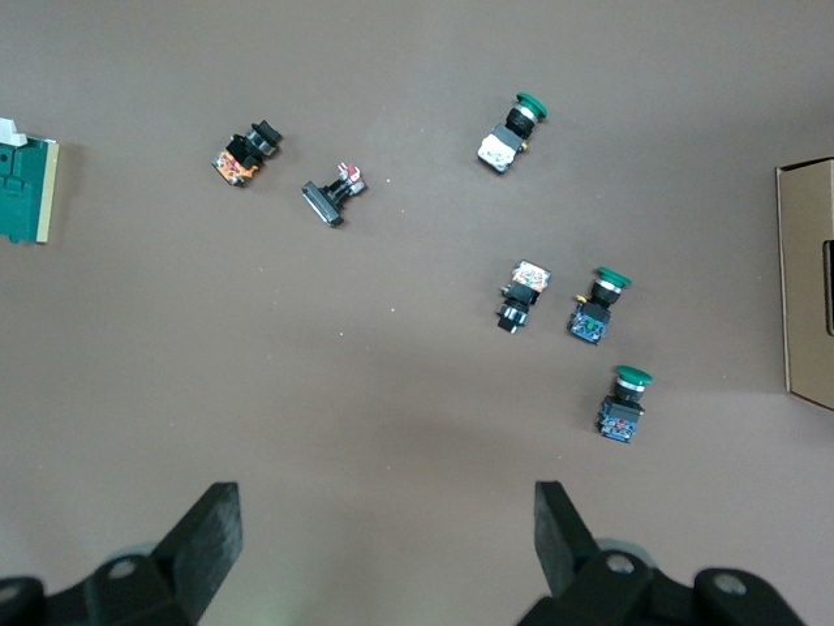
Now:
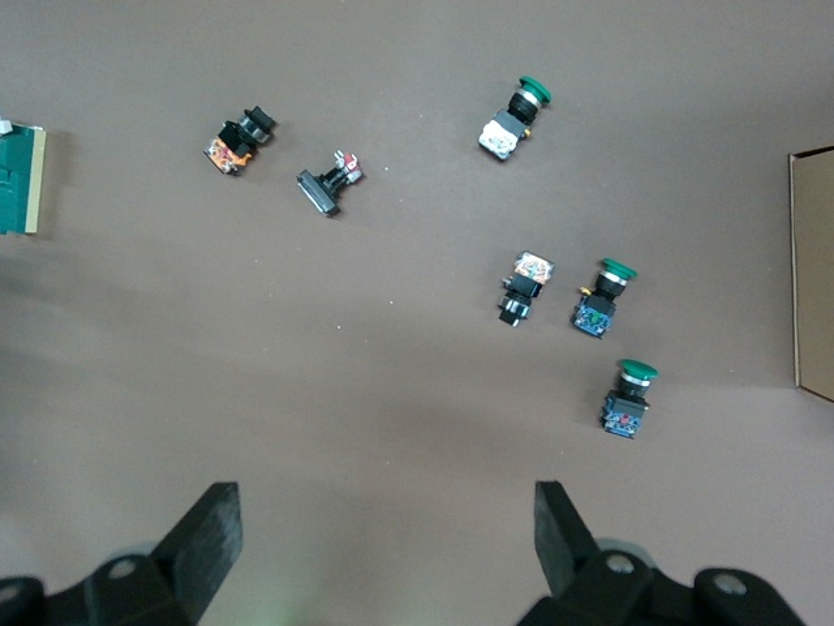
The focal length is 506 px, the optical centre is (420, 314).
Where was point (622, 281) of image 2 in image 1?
[616, 289]
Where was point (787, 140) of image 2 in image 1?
[774, 154]
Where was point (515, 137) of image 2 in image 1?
[512, 150]
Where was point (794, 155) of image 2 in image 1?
[780, 168]
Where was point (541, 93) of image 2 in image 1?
[537, 108]
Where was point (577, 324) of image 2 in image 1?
[574, 331]
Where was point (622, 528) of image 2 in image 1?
[619, 532]
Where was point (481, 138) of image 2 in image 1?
[480, 152]
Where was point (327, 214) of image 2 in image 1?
[331, 224]
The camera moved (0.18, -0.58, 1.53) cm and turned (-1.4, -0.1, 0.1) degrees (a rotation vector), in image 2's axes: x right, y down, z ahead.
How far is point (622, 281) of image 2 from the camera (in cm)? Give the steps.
Same point in image 1: (616, 289)
Lens distortion: small
Without the rotation = (616, 289) rotated by (1.4, 0.1, -0.1) degrees = (617, 276)
Disparity in x = 617 - 622 = -5 px, too small to triangulate
Estimated depth ≈ 51.6 cm
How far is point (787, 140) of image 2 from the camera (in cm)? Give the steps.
Same point in image 1: (774, 154)
Lens distortion: small
Without the rotation = (774, 154) rotated by (1.4, 0.1, -0.1) degrees = (778, 139)
Disparity in x = 778 - 787 = -9 px, too small to triangulate
Estimated depth ≈ 50.4 cm
